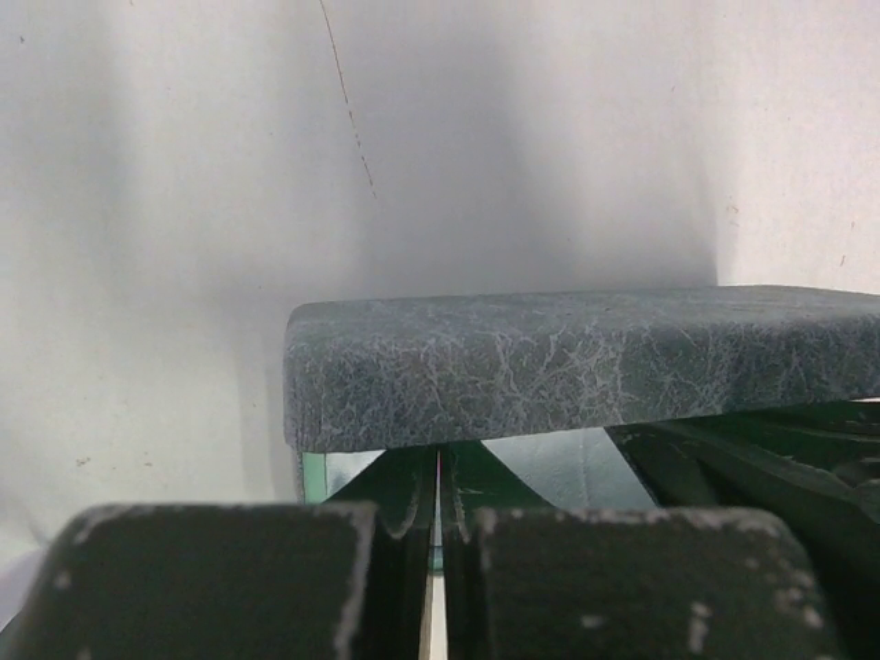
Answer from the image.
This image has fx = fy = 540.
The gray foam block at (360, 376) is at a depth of 8.1 cm.
